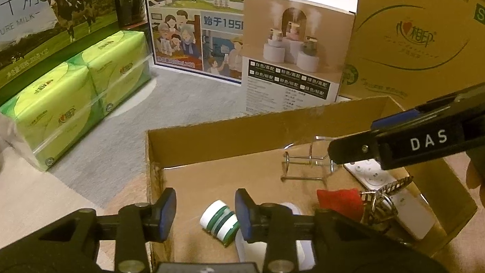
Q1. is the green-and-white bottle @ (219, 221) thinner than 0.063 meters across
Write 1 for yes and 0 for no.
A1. 1

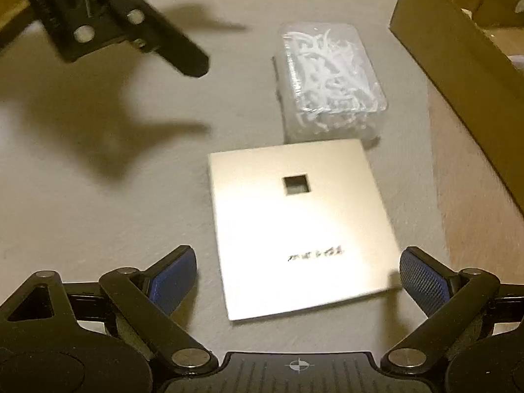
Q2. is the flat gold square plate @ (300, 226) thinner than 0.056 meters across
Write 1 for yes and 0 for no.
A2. 0

